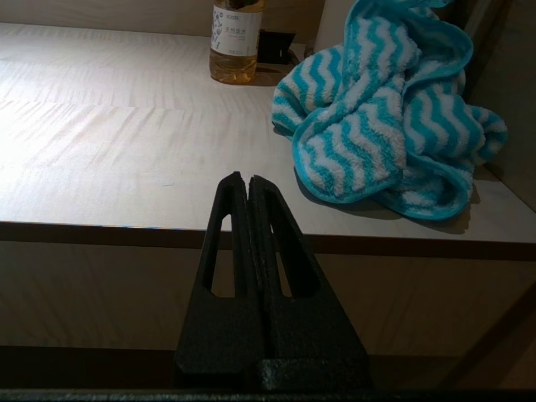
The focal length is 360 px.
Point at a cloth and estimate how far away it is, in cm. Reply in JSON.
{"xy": [392, 140], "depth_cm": 27.7}
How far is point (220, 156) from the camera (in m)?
0.352
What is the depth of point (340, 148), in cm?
29.7
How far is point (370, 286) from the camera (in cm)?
30.6
